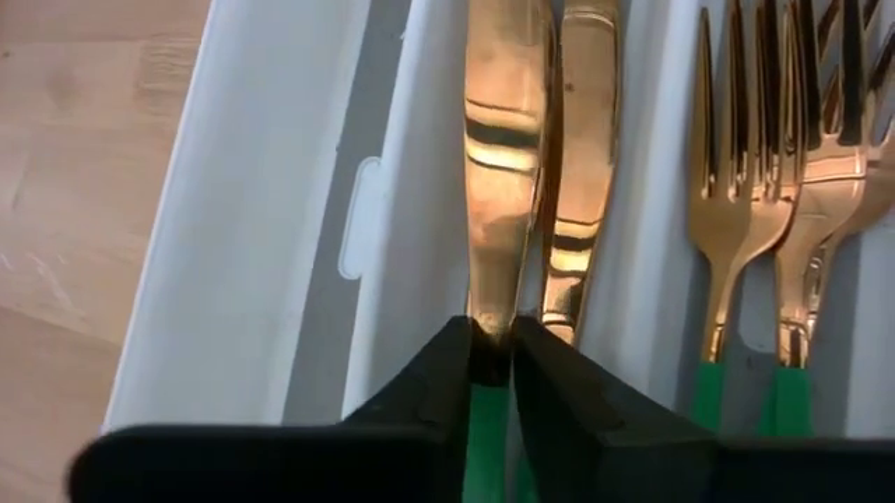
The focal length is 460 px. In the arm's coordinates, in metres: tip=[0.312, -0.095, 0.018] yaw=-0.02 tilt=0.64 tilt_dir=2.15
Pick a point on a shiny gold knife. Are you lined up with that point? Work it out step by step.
Shiny gold knife: at (504, 168)
Where the gripper would land if lowered straight down: (494, 331)
Offset right in the picture ≈ 0.005 m
Offset up in the picture ≈ 0.038 m
Picture right, in the arm's axes = (cos(yaw), sin(yaw)) = (cos(-0.02), sin(-0.02)) = (1.000, -0.020)
Picture up, in the arm's axes = (-sin(yaw), cos(yaw)) = (0.020, 1.000)
Move = offset right × picture right + offset up × picture up = 0.005 × (1.000, -0.020) + 0.038 × (0.020, 1.000) = (0.006, 0.038) m
Goal = tip + move = (0.312, -0.095) + (0.006, 0.038) = (0.318, -0.057) m
Length of the move = √(0.006² + 0.038²) = 0.038 m
Lined up (within 0.02 m)? 0.038 ≥ 0.02, so no
